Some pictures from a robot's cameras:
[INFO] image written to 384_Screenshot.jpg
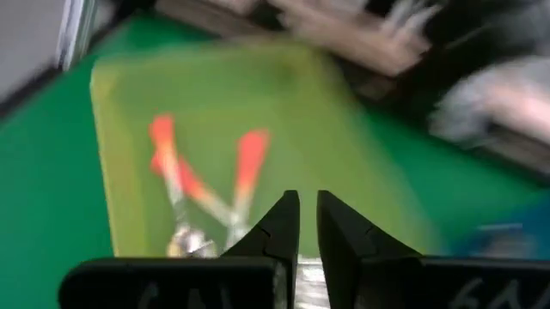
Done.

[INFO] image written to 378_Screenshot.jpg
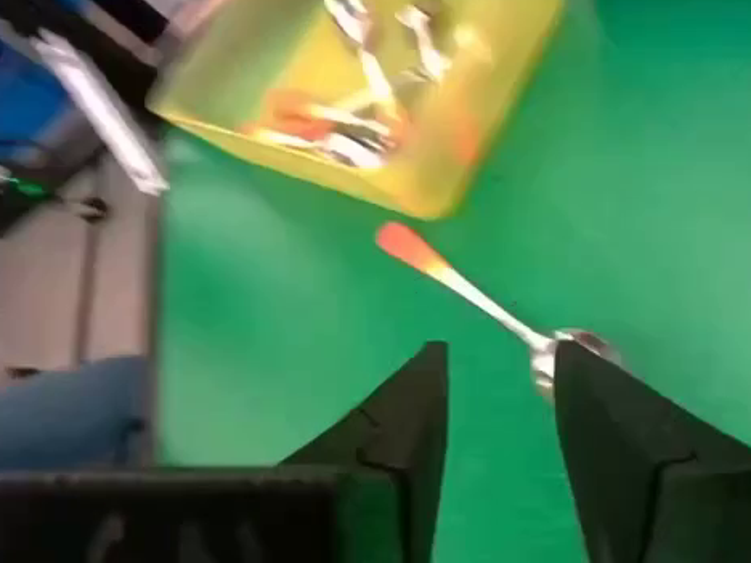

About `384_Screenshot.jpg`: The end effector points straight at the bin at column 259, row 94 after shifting 3.1 cm left and 1.0 cm up.
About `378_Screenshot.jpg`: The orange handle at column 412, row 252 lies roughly 19.7 cm from the fingertips.
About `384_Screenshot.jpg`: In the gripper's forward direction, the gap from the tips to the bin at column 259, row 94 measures 21.5 cm.
